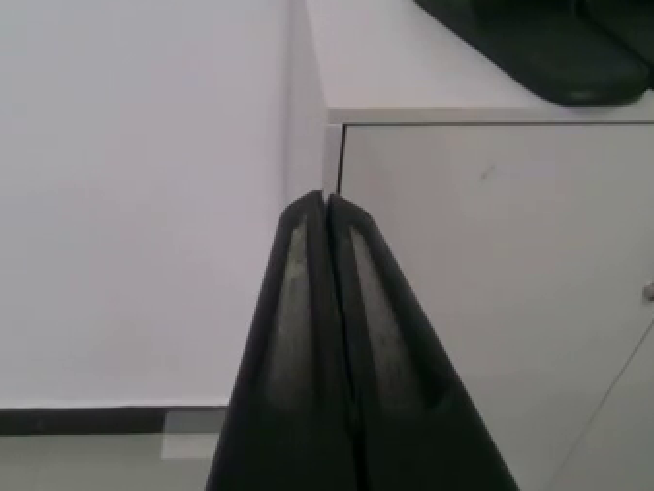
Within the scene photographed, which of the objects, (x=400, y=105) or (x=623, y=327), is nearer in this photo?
(x=400, y=105)

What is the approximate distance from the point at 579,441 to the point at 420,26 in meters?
0.39

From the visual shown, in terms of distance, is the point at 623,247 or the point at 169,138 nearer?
the point at 623,247

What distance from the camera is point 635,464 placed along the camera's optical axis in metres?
0.62

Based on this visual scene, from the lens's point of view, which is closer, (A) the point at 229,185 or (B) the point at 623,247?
(B) the point at 623,247

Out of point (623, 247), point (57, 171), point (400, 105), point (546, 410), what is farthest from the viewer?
point (57, 171)

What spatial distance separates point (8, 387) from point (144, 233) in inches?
14.23

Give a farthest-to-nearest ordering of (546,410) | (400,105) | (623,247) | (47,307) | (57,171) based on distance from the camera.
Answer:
(47,307) > (57,171) > (546,410) > (623,247) > (400,105)

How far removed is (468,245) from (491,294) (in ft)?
0.17

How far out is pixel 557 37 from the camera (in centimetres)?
36.9

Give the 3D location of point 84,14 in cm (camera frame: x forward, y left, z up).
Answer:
(54.3, 21.4, 20.2)

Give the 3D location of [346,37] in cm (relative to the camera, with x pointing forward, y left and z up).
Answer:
(38.0, -1.0, 12.3)

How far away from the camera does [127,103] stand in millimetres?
605

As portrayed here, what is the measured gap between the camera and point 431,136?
0.34 metres

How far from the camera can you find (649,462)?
620 mm

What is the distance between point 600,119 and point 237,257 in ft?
1.58

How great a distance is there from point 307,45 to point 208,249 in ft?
1.24

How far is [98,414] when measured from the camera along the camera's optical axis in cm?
92.4

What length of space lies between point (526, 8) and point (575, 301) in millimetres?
192

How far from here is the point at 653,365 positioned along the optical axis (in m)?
0.51

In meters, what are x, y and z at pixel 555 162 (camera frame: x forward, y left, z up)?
(0.358, -0.122, 0.045)

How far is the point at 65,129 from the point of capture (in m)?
0.61

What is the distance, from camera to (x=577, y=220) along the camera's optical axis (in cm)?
39.1
